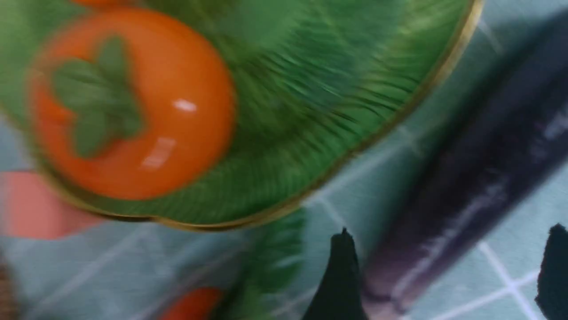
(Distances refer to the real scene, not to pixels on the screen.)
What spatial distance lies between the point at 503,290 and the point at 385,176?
7.2 centimetres

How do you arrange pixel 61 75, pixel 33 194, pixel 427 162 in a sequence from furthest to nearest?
pixel 33 194 → pixel 427 162 → pixel 61 75

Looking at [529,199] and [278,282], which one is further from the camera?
[278,282]

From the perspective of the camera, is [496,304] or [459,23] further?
[496,304]

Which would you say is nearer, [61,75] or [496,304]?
[61,75]

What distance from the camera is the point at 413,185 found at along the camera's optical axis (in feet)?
0.606

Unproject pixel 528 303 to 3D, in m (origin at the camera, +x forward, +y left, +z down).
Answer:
(0.178, -0.104, 0.060)

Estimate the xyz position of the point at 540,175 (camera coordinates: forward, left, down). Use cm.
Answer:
(14.4, -8.8, 0.3)

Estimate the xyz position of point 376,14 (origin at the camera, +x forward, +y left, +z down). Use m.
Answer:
(0.173, -0.036, -0.066)

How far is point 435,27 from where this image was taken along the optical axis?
0.147 meters

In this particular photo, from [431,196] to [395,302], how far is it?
0.049m

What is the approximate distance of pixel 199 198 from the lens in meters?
0.190

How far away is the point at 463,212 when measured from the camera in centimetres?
15.2

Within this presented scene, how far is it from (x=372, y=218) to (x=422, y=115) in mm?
53

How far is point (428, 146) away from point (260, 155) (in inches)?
3.07

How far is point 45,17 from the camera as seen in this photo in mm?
233

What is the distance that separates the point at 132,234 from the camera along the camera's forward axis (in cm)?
23.4

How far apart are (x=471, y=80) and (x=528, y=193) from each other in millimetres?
53

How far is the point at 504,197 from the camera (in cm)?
14.8

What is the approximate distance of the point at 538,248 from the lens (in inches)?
6.81

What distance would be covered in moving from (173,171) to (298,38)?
0.086 meters

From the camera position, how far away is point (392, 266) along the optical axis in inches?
6.54

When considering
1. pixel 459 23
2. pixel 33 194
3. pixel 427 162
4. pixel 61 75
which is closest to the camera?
pixel 459 23
